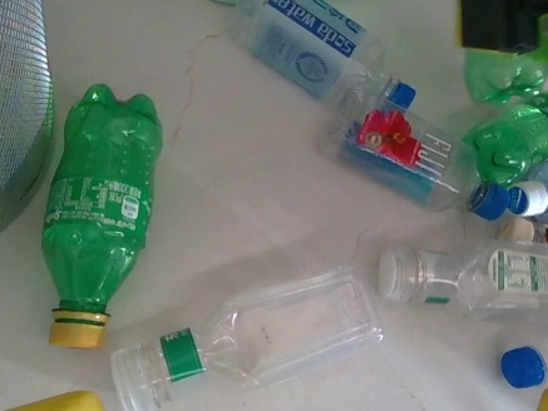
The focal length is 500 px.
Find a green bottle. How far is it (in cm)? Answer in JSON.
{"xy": [100, 202], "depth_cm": 28.2}
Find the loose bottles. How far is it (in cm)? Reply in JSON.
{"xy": [537, 277], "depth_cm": 36.6}
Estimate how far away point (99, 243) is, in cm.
27.9
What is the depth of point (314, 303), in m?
0.368
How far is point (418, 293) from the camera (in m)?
0.362
